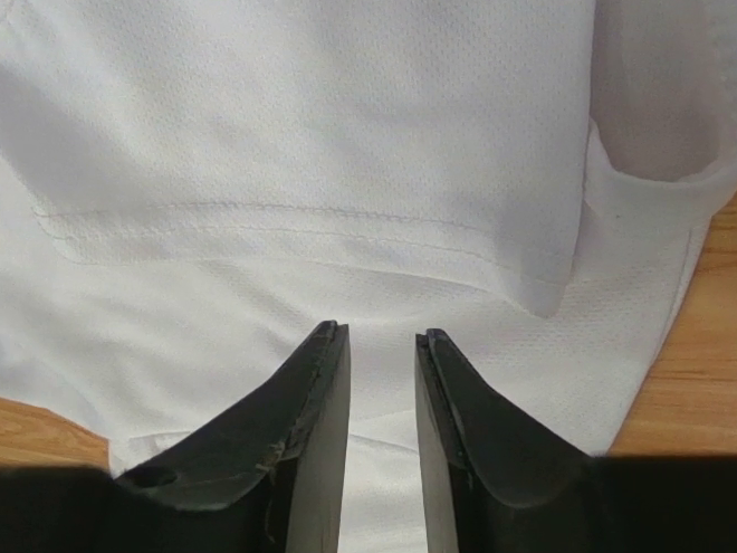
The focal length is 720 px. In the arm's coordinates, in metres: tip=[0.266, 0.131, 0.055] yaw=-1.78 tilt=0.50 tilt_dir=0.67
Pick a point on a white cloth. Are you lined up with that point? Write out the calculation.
White cloth: pixel (228, 78)
Where the gripper would land: (439, 243)
Offset right in the image ≈ -0.058 m
Offset up in the image ≈ 0.035 m
Image right, in the arm's axes = (cos(yaw), sin(yaw)) = (cos(-1.78), sin(-1.78)) = (-0.208, -0.978)
Image up, in the arm's axes = (-sin(yaw), cos(yaw)) = (0.978, -0.208)
Move = offset right × image right + offset up × image up = -0.058 × (-0.208, -0.978) + 0.035 × (0.978, -0.208) = (0.046, 0.049) m
Target = tip + move = (0.266, 0.131) + (0.046, 0.049) = (0.312, 0.180) m
Distance to move = √(0.046² + 0.049²) = 0.067 m
Lined up (within 0.02 m)? 0.067 ≥ 0.02, so no
